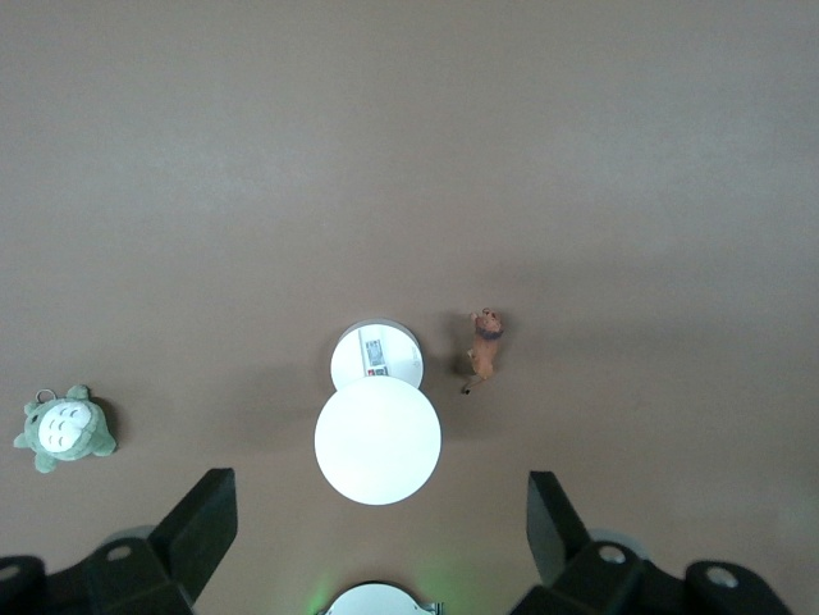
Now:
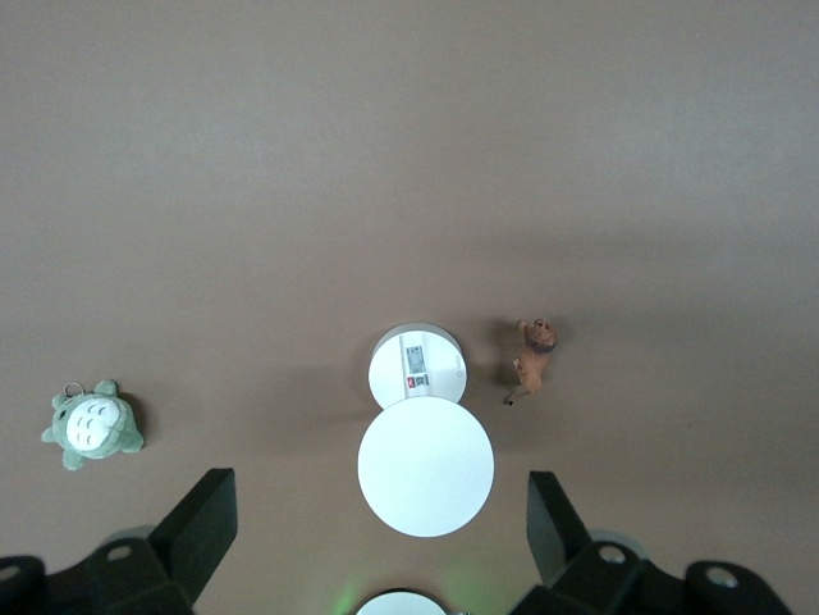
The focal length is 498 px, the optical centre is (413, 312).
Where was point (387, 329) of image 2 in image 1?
[347, 326]
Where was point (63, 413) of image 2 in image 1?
[35, 417]
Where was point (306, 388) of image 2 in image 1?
[273, 385]
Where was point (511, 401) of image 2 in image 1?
[467, 390]
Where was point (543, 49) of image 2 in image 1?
[478, 64]
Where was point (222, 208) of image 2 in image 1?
[187, 216]
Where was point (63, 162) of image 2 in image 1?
[34, 176]
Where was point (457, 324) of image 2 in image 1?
[413, 319]
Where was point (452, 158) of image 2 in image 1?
[401, 164]
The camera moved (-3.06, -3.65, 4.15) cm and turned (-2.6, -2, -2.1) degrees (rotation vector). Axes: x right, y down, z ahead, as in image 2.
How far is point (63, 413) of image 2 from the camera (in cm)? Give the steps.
In image 1: (35, 417)
Lens distortion: small
Without the rotation = (35, 417) rotated by (2.6, 2, 2.1) degrees = (61, 378)
Disparity in y = 378 − 413 = -35 px
Pixels from centre = 378 − 312 = 66 px
Depth = (focal length × move down − pixels from centre × move ahead) / disparity = (498 × (-3.65) − 66 × 4.15) / (-35) = (-1817.7 − 273.9) / (-35) = -2091.6 / (-35) = 59.8 cm
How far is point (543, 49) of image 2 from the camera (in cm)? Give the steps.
In image 1: (478, 64)
Lens distortion: small
Without the rotation = (478, 64) rotated by (2.6, 2, 2.1) degrees = (507, 37)
Disparity in x = 507 − 543 = -36 px
Pixels from centre = 507 − 413 = 94 px
Depth = (focal length × move right − pixels from centre × move ahead) / disparity = (498 × (-3.06) − 94 × 4.15) / (-36) = (-1523.88 − 390.1) / (-36) = -1913.98 / (-36) = 53.2 cm
